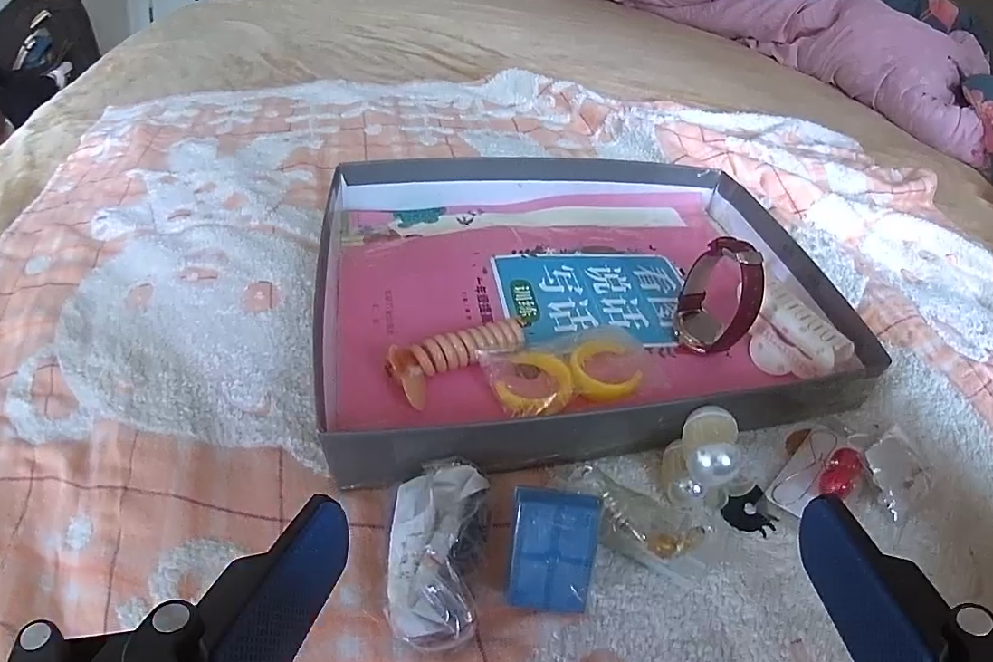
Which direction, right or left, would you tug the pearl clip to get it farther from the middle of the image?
right

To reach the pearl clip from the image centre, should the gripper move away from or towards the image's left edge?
away from

